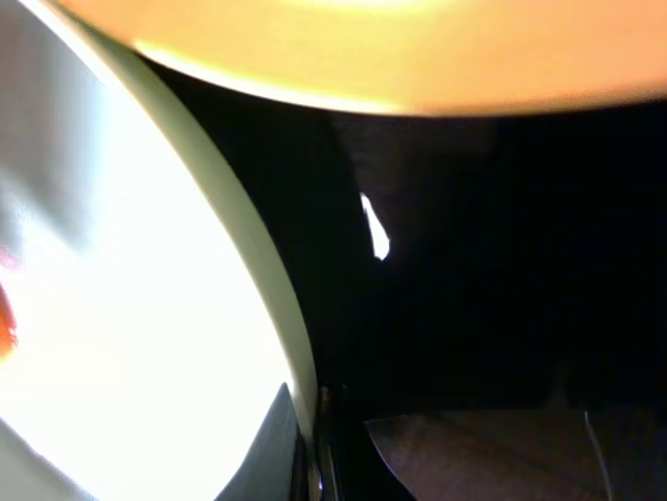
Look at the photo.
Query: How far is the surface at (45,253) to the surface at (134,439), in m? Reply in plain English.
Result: My estimate is 0.065 meters.
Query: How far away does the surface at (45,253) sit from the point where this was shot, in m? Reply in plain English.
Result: It's roughly 0.126 meters from the lens.
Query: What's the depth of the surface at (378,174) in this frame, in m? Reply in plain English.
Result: Approximately 0.093 meters.
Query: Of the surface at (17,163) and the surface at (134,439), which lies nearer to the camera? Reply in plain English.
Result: The surface at (17,163) is nearer.
